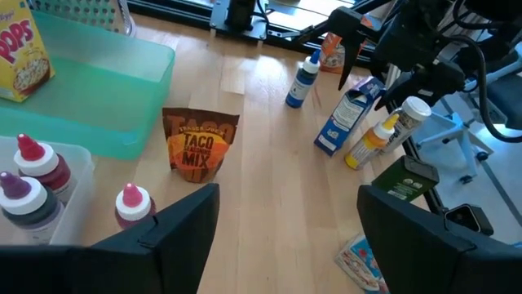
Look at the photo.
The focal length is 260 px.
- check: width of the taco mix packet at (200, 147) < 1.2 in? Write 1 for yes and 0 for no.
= 0
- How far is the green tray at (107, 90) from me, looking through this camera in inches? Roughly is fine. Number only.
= 16
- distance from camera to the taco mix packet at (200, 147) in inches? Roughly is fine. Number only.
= 12
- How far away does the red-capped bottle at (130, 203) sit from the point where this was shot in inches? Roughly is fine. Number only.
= 9
